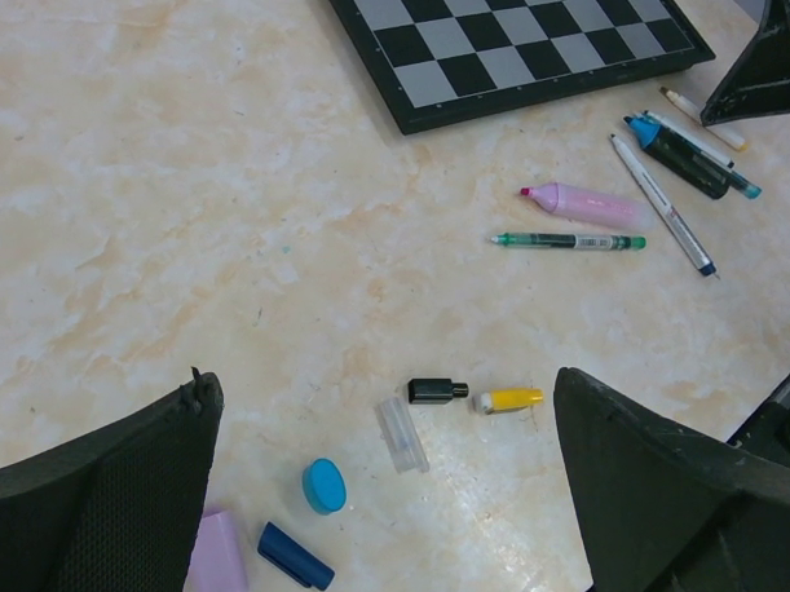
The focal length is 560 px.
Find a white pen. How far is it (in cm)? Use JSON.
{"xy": [689, 242], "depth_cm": 41.2}
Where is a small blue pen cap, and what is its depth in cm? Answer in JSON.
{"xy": [278, 548], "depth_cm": 26.8}
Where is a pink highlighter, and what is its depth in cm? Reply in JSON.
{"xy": [574, 203], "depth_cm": 39.3}
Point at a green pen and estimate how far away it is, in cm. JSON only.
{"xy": [525, 239], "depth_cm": 37.8}
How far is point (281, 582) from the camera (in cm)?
27.2
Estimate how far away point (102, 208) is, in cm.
32.2
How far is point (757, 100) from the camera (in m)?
0.422
